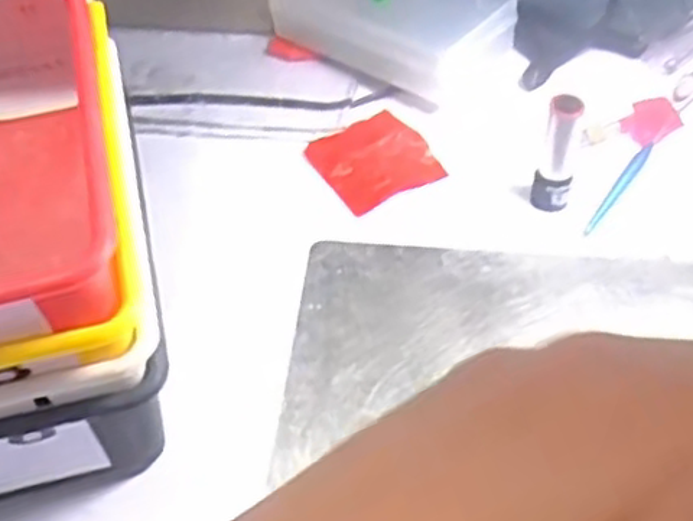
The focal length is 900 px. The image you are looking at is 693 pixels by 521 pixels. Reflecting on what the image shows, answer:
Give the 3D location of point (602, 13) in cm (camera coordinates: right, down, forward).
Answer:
(13.5, -13.0, 47.2)

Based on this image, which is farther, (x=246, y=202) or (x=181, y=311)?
(x=246, y=202)

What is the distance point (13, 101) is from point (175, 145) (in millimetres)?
99

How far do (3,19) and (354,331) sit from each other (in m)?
0.191

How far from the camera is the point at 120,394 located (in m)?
0.294

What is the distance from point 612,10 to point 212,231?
0.803 feet

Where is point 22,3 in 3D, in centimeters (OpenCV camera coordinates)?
(-13.0, -10.3, 36.3)

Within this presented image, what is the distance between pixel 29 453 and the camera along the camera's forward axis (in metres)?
0.309

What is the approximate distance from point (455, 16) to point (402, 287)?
0.153 metres

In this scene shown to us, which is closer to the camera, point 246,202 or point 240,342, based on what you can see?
point 240,342

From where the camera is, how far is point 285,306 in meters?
0.394

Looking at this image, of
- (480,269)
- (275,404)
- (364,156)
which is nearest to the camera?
(275,404)

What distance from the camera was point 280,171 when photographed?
1.487ft

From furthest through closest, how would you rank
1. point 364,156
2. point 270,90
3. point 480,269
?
point 270,90, point 364,156, point 480,269

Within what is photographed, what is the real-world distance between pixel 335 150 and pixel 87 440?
20.1cm

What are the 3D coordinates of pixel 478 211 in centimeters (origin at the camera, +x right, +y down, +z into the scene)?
(6.3, -2.3, 42.8)

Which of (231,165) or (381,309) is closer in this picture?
(381,309)

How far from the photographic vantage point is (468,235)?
41.9 cm

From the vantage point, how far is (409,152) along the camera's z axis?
1.479 ft

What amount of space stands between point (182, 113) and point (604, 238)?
0.225 meters

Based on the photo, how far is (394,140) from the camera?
45.4cm

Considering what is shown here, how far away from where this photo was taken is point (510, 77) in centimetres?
49.1

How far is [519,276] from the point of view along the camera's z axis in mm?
401
